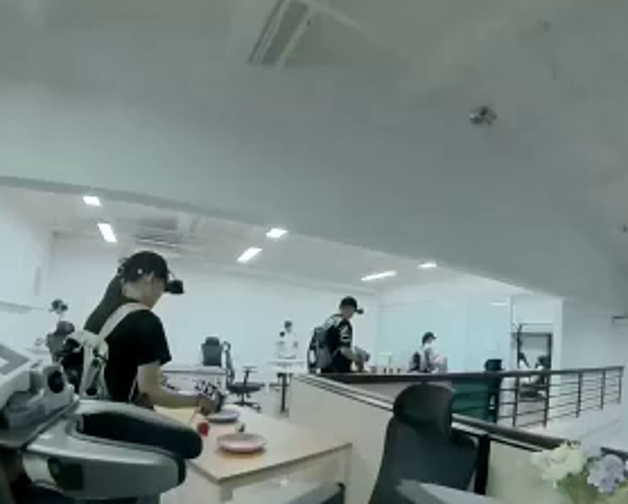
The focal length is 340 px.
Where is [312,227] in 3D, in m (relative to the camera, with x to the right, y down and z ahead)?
(-0.011, -0.200, 2.752)

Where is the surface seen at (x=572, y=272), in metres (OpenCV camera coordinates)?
(3.842, 0.172, 4.213)

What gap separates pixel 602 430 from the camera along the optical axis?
4.09 meters

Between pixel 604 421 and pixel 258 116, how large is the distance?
708.1 cm

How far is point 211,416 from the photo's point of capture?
6.085 feet

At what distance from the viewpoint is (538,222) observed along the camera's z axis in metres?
3.83

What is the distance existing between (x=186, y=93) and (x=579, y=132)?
346.9 centimetres

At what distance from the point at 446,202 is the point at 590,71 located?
1.76 meters

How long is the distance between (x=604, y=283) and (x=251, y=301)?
6.69 meters

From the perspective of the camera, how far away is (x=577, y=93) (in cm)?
235.4

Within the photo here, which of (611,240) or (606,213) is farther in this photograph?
(611,240)

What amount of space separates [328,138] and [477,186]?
1.73m

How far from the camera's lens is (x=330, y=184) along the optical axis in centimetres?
282.5

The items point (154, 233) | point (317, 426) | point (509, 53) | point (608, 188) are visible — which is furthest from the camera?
point (154, 233)

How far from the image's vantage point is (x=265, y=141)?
2.63m

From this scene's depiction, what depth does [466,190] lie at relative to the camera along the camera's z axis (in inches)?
131.93

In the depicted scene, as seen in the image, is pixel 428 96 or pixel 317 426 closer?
pixel 317 426

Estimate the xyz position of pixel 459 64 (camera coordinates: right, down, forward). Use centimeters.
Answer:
(109.0, -153.4, 245.3)

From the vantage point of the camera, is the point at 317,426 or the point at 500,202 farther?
the point at 500,202

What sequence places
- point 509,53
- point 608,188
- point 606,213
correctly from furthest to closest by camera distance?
1. point 606,213
2. point 608,188
3. point 509,53

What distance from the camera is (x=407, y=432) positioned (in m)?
1.15

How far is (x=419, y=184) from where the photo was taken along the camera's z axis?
10.293 ft

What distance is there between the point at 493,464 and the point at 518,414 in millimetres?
3883
